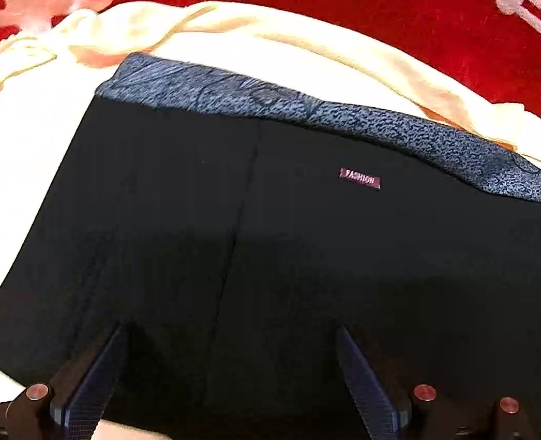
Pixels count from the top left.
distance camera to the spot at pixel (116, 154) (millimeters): 156
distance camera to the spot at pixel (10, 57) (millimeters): 173
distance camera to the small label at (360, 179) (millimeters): 161
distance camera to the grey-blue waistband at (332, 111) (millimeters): 167
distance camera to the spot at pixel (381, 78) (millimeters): 202
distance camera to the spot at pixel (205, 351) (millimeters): 125
